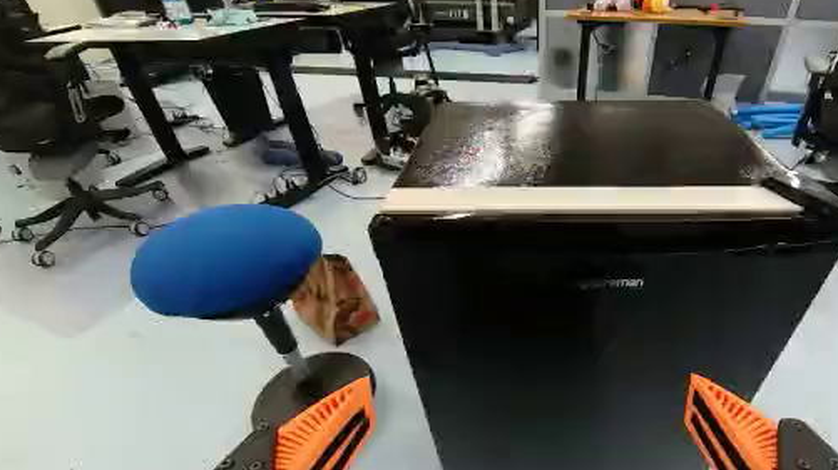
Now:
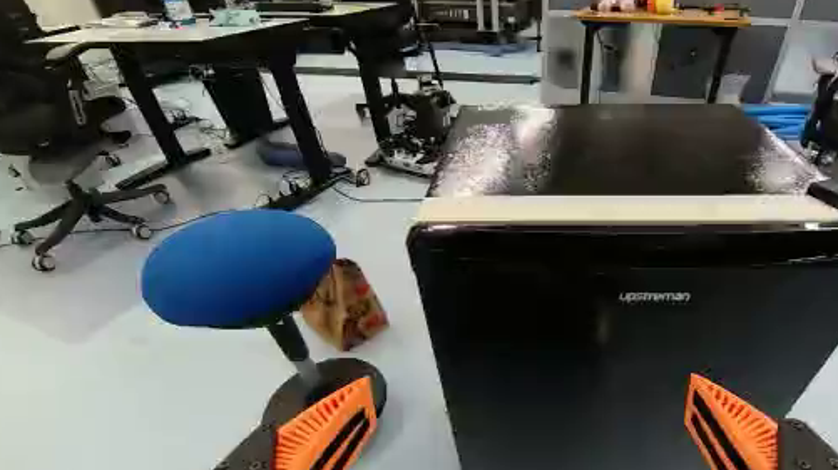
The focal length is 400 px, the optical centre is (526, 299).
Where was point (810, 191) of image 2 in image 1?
[765, 183]
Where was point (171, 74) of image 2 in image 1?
[172, 73]
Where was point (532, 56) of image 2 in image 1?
[531, 55]
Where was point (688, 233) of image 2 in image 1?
[644, 221]
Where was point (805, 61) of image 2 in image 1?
[800, 60]
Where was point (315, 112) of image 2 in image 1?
[312, 111]
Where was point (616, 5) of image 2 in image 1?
[611, 5]
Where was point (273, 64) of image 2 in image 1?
[270, 63]
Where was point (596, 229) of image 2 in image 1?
[555, 218]
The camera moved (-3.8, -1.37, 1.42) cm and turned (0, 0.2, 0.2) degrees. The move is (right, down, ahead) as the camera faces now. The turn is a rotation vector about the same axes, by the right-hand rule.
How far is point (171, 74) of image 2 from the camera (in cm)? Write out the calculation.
In image 1: (172, 73)
Lens distortion: small
Without the rotation = (172, 73) rotated by (0, -0.2, -0.2) degrees = (169, 74)
Parallax in x = 169 - 171 = -2 px, too small to triangulate
Depth ≈ 401.0 cm
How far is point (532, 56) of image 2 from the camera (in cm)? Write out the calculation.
In image 1: (531, 55)
Lens distortion: small
Without the rotation = (531, 55) rotated by (0, -0.2, -0.2) degrees = (529, 55)
Parallax in x = 529 - 532 = -3 px, too small to triangulate
Depth ≈ 461.5 cm
